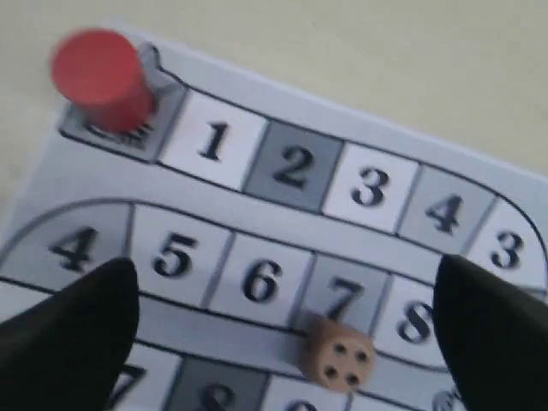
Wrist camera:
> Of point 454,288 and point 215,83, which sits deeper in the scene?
Depth comparison of point 454,288 and point 215,83: the farther is point 215,83.
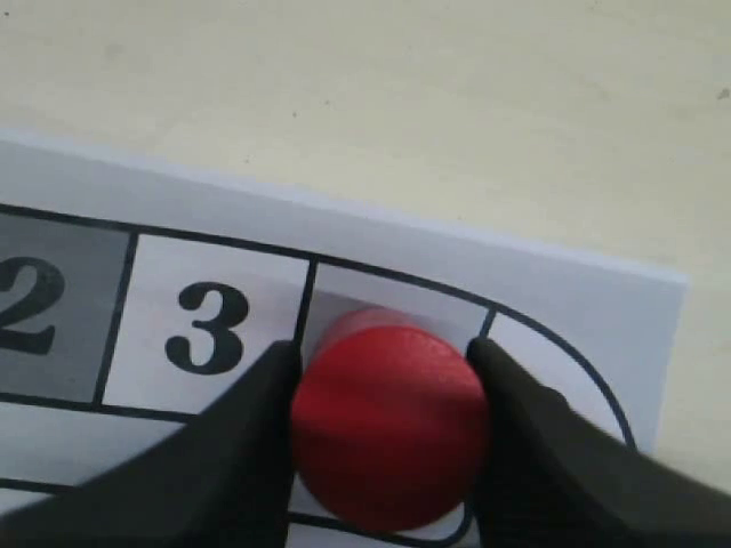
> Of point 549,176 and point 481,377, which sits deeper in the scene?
Depth comparison of point 549,176 and point 481,377: the farther is point 549,176.
